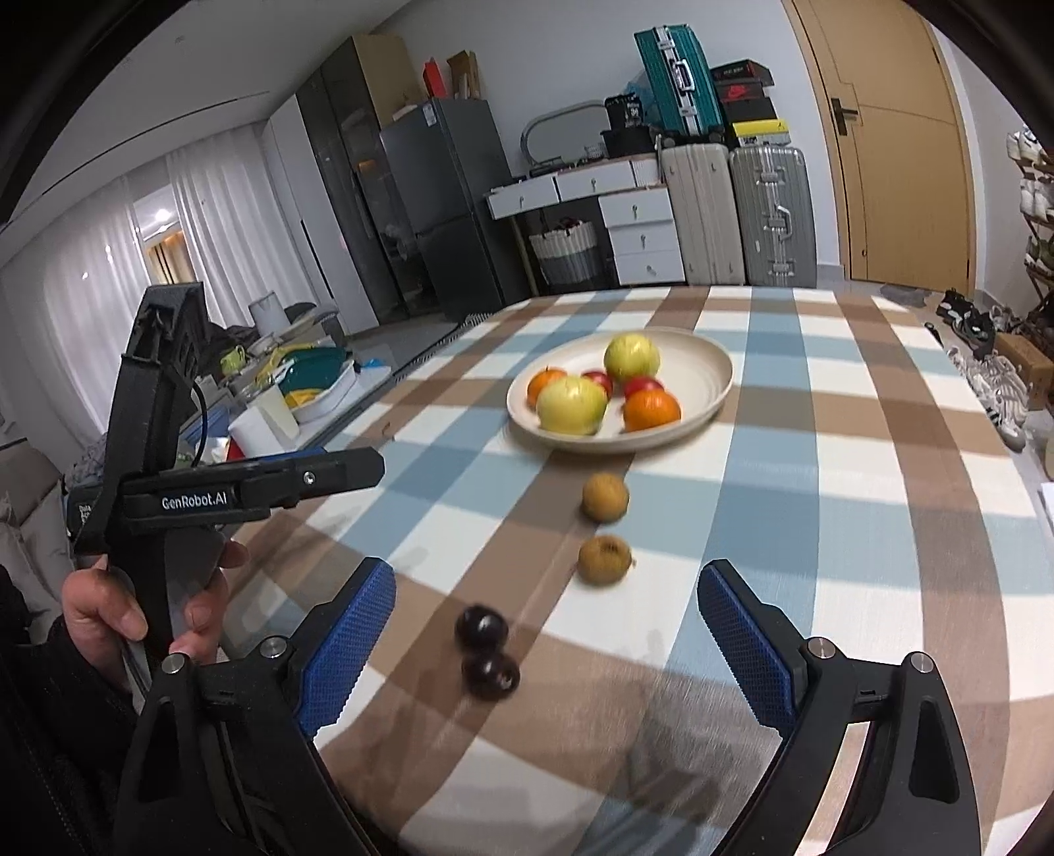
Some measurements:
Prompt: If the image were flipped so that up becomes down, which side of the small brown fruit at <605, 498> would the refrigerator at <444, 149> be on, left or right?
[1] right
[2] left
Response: [2] left

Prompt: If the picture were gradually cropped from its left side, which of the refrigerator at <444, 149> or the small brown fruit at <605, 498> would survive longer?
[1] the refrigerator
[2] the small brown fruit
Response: [2] the small brown fruit

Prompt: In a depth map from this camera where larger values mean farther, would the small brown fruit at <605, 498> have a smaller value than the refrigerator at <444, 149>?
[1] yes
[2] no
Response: [1] yes

